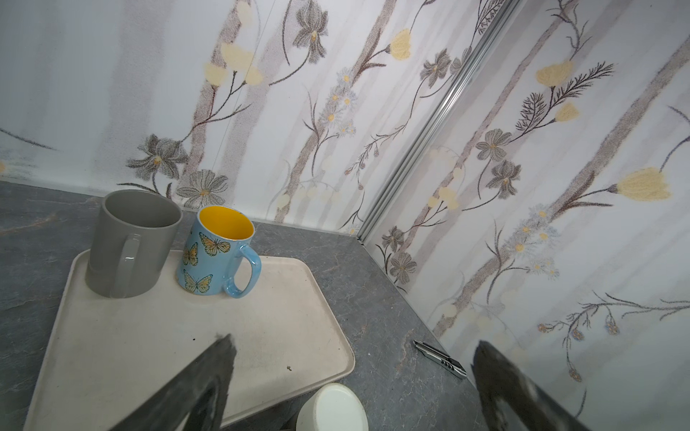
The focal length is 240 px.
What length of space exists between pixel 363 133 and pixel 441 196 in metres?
0.33

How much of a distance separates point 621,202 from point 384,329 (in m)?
0.61

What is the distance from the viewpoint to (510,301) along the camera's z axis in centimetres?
65.6

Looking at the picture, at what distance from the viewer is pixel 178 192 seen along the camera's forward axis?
544mm

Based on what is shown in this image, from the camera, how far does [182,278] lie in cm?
36.9

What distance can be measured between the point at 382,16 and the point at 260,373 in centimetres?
74.0

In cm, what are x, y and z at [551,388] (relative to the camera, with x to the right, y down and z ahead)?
(47.7, 39.5, 57.9)

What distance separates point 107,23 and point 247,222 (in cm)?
34.8

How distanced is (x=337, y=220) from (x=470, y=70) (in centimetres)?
65.9

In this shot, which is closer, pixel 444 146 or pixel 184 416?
pixel 184 416

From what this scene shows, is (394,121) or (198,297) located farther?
(394,121)

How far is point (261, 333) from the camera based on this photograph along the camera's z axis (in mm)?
389

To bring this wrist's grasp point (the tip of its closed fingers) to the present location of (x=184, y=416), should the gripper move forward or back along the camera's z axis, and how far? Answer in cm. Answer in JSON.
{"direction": "back", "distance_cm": 2.4}

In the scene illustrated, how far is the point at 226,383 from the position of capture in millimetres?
92

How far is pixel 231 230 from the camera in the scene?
0.41 metres

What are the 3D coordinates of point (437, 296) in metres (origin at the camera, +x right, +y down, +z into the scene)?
(0.275, 0.254, 0.781)

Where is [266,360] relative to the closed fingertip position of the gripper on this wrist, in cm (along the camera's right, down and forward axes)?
(-12.8, 15.6, 26.6)

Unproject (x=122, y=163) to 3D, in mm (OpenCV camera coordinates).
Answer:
(-443, -90, 462)

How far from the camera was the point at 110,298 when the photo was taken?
0.31 m

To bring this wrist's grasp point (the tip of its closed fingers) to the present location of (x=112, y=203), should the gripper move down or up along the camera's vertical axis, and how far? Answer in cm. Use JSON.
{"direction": "up", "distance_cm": 6.2}

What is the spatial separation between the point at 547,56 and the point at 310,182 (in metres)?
0.76

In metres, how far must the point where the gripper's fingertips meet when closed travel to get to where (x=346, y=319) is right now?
0.48

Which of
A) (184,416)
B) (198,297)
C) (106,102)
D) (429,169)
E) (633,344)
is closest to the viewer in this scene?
(184,416)

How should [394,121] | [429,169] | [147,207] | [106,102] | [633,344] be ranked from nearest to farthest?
1. [147,207]
2. [106,102]
3. [633,344]
4. [394,121]
5. [429,169]

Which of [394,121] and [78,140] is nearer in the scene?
[78,140]

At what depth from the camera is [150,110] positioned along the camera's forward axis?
446 mm

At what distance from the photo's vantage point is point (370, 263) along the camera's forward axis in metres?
0.83
